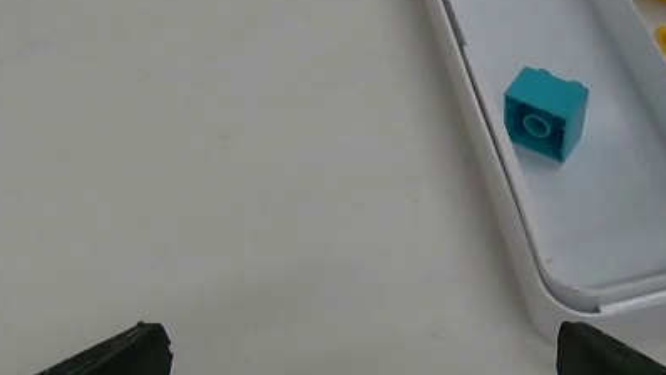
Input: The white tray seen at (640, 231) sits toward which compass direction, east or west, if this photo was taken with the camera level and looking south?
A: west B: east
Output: A
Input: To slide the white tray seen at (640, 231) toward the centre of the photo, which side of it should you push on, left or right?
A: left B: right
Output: B
